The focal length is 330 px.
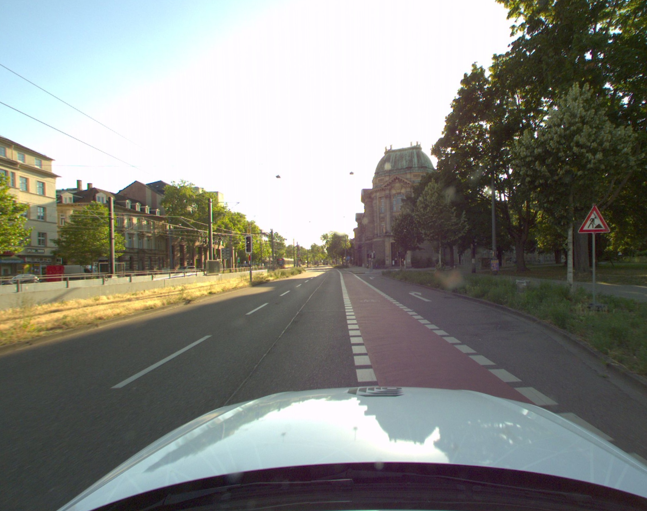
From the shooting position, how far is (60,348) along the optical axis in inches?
264

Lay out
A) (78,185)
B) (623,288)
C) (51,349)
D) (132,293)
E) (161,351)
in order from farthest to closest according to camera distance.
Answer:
(78,185) > (132,293) > (623,288) > (51,349) > (161,351)

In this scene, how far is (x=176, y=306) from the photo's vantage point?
12.6 meters

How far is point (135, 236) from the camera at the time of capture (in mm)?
73959

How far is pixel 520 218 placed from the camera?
2750 centimetres

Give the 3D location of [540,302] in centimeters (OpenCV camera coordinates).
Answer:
(626, 133, 870)

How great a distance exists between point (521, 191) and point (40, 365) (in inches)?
495

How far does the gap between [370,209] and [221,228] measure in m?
35.7

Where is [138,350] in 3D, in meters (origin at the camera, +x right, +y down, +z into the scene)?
(-3.15, 1.65, 6.30)

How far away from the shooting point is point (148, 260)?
78.6m

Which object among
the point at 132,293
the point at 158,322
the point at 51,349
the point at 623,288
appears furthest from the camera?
the point at 132,293

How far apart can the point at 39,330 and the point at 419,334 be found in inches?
326

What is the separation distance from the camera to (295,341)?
6.56 m

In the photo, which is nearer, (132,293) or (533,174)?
(533,174)

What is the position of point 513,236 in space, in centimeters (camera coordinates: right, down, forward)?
(1729, -174, 2791)

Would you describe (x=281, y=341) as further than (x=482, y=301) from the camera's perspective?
No

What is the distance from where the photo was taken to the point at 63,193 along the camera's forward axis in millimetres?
65968

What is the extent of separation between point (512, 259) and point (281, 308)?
40687 millimetres

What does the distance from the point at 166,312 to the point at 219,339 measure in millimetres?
5005

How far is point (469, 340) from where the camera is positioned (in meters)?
6.11

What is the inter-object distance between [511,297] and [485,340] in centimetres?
463

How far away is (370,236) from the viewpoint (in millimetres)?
78787

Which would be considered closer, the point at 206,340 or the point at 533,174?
the point at 206,340
